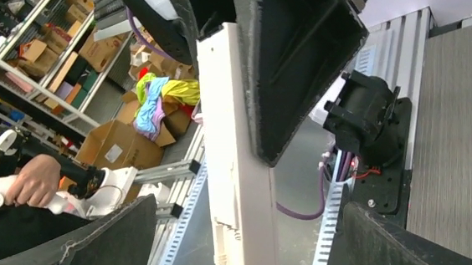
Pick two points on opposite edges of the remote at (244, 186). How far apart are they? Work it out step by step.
True size ≈ 3.3 cm
Edge pixels: (208, 190), (274, 184)
Size in the image = √((274 - 208)² + (190 - 184)²) = 66 px
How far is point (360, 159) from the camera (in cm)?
53.3
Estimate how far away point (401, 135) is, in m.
0.540
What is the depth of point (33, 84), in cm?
315.0
